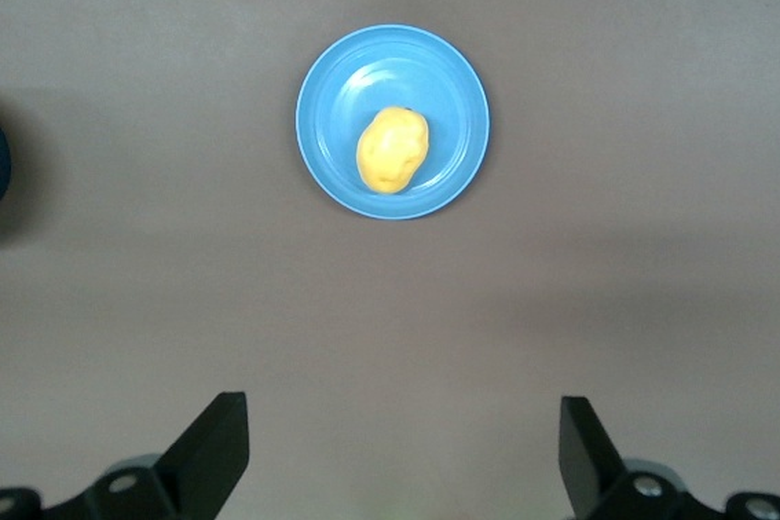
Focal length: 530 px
**Should you shift left or right to be lined up with the potato at (392, 150)? Answer in a sentence.**
Relative to the end effector, the potato at (392, 150) falls on the left.

**I want to know how far the potato at (392, 150) is from the camera. Use centimeters. Answer in a sentence.**
From the viewpoint of this photo, the potato at (392, 150) is 53.2 centimetres away.

**How far should the fingers shift up or down, in the wrist frame, to be in line with the potato at (392, 150), in centimeters? Answer in a sentence.**
According to the wrist camera, the potato at (392, 150) sits relative to the claw's center line at 8.0 centimetres up.

